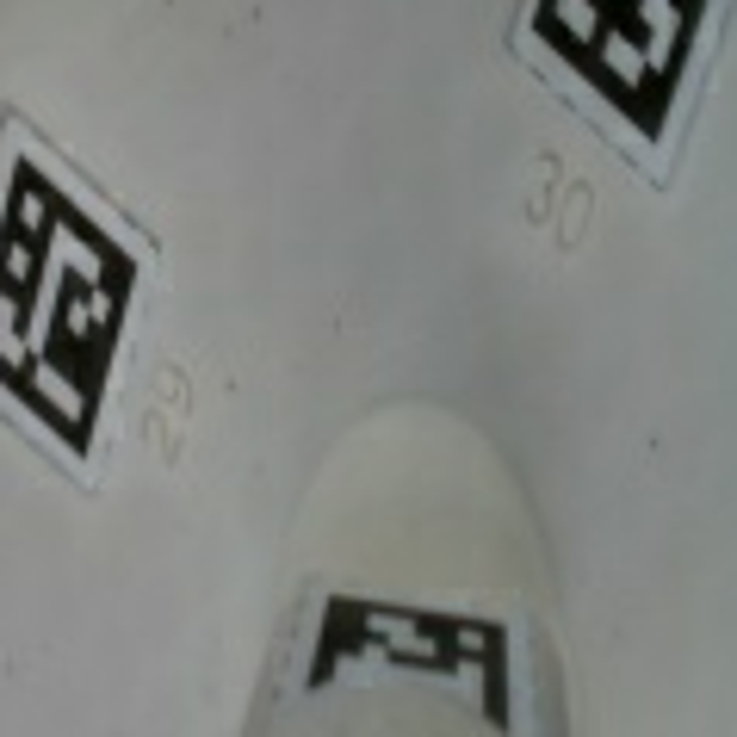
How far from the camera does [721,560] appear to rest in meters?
0.149

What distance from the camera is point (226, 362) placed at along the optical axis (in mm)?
147

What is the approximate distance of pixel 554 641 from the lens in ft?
0.479

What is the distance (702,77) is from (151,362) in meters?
0.082

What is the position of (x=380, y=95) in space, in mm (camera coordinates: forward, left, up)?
(143, -2, 22)

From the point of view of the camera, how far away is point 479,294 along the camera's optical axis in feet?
0.479

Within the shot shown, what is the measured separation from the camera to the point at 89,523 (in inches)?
5.93

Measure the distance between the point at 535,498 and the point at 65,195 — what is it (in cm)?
7.5

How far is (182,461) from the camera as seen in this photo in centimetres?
14.9

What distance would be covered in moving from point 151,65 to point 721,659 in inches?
3.87

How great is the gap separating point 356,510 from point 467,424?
0.72 inches

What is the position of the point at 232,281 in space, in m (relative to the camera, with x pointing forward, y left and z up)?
(0.146, 0.020, 0.007)

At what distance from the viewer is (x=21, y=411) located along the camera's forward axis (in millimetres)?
149

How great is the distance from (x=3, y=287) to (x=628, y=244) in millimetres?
93

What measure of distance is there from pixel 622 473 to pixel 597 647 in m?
0.016

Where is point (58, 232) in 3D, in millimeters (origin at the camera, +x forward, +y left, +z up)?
(146, 47, 12)

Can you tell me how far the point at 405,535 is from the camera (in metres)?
0.143

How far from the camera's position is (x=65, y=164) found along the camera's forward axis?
144mm
